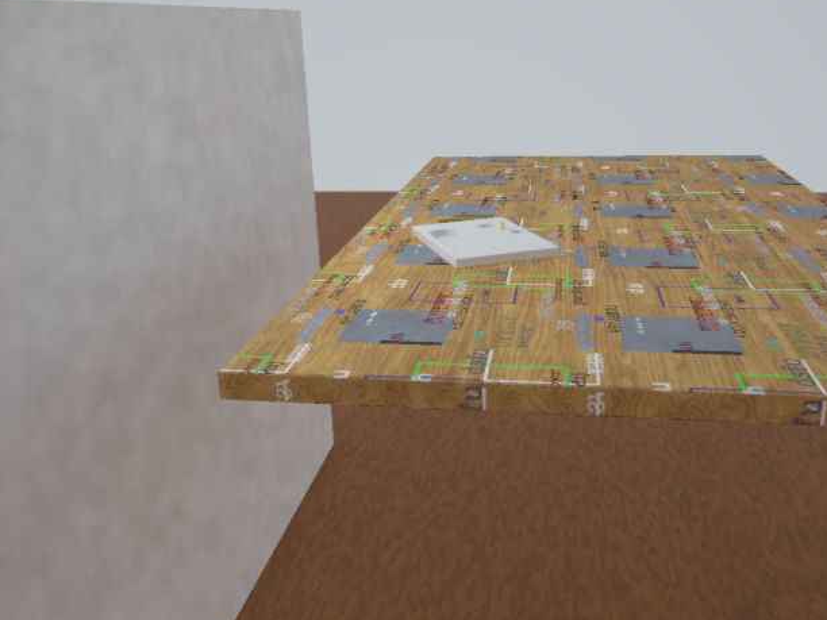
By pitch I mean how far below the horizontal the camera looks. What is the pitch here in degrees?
~19 deg
